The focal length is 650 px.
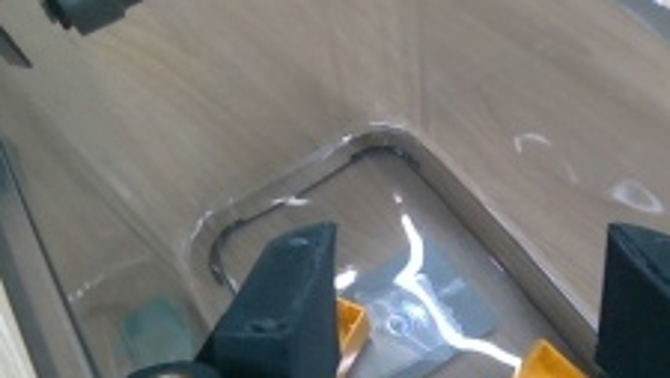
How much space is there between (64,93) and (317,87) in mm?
108

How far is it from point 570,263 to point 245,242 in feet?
0.462

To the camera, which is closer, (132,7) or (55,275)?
(55,275)

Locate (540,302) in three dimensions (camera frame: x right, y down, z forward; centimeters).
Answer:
(8.3, 4.6, 25.1)

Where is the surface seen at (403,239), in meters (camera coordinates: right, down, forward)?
(0.030, 0.022, 0.280)

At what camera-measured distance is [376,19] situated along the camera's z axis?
28.1cm

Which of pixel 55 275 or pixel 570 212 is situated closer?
pixel 55 275

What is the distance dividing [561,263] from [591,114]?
0.266ft

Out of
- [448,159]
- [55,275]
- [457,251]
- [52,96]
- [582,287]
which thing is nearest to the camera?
[55,275]

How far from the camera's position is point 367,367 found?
0.249 m

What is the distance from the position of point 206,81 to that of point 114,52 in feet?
0.128

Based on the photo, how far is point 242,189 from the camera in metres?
0.311

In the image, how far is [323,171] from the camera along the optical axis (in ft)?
1.015

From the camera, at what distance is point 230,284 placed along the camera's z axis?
0.282 m

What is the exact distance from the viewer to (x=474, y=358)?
9.58 inches

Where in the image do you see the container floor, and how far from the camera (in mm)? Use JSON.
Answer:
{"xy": [415, 221], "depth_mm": 284}

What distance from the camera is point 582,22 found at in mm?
180

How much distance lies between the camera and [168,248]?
11.55 inches
